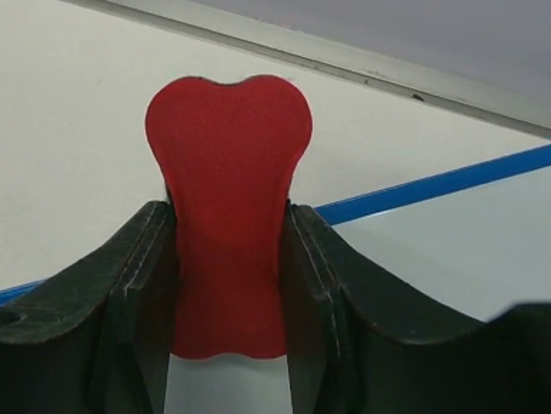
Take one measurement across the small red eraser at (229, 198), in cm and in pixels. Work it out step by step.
True size ≈ 6.8 cm
Edge pixels: (229, 84), (229, 351)
Size in pixels = 351 - 84 = 267 px
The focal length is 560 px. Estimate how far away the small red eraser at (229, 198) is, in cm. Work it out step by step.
Depth = focal length × true size / size in pixels = 560 × 6.8 / 267 = 14.3 cm
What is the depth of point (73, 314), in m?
0.073
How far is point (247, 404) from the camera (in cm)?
16.2
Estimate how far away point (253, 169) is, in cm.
13.3
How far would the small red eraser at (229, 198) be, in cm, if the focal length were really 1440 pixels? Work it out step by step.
Depth = focal length × true size / size in pixels = 1440 × 6.8 / 267 = 36.7 cm
